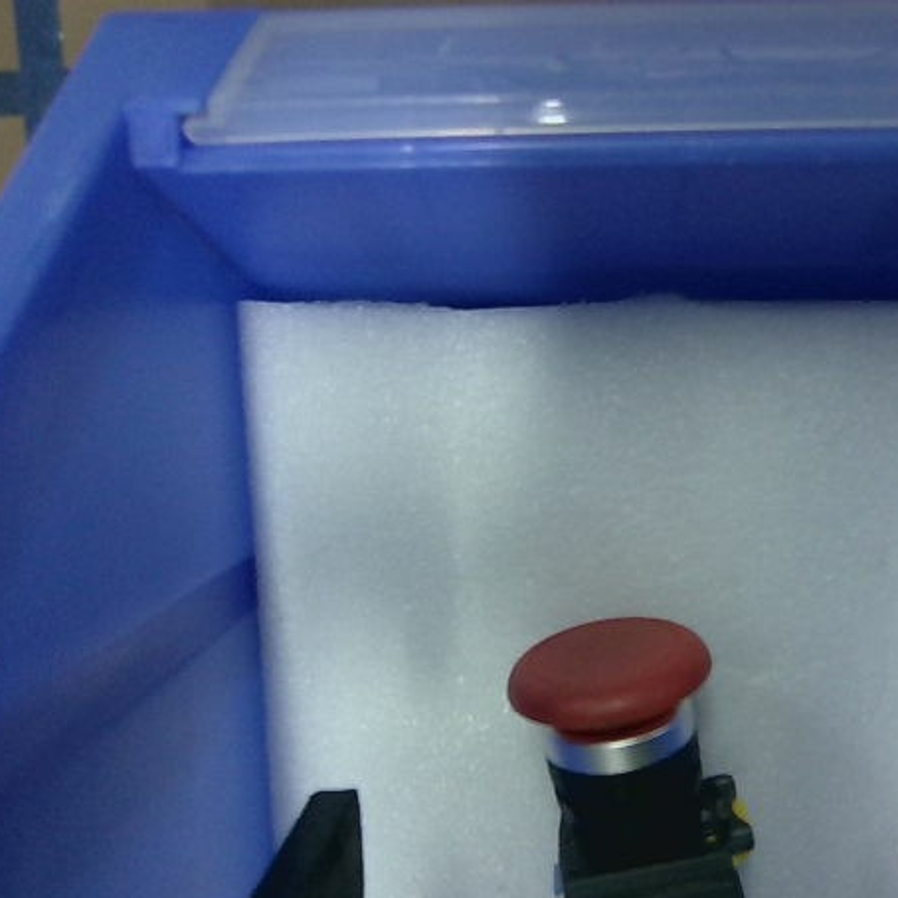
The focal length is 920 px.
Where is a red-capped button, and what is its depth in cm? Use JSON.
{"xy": [606, 681], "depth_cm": 16.2}
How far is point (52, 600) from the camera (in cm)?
12.4
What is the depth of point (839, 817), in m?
0.20
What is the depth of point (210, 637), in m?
0.17
